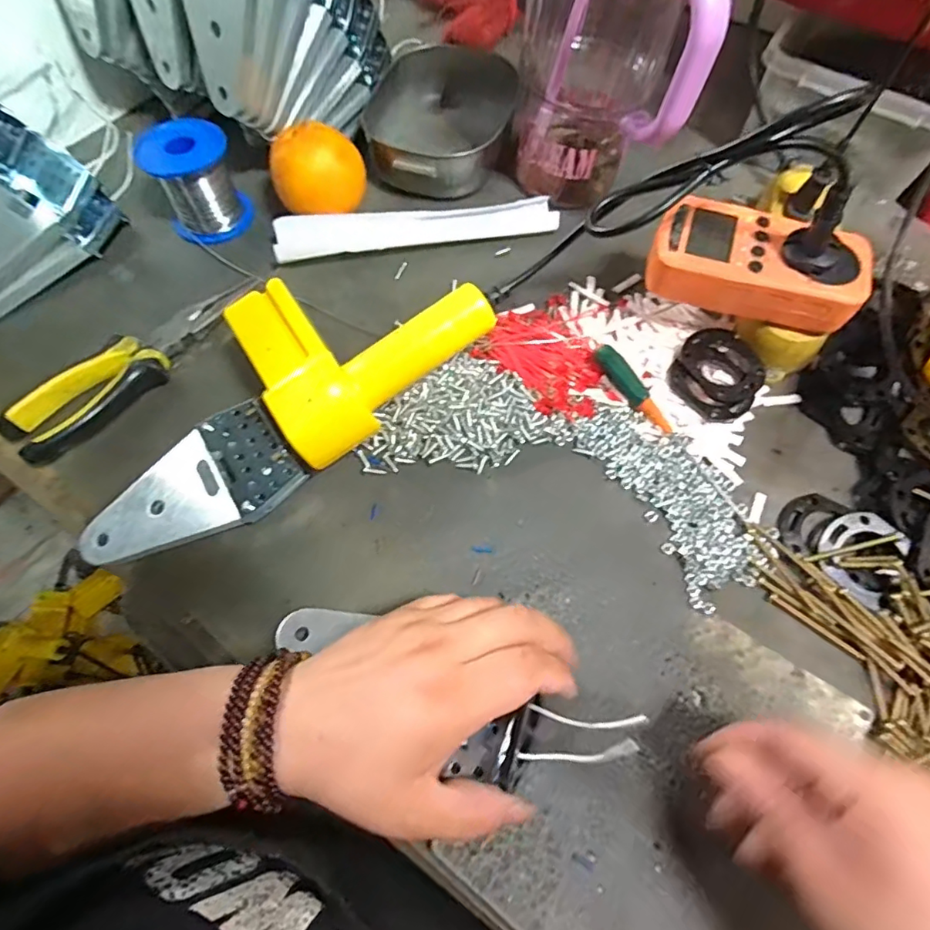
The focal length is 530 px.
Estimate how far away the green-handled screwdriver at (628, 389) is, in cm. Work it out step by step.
Opposite edges: (600, 346), (667, 434)
Physical span parallel to the image plane ≈ 7.6 cm
Span in pixels = √((667 − 600)² + (434 − 346)²) = 111 px
Depth = focal length × physical span / span in pixels = 530 × 7.6 / 111 = 36.3 cm
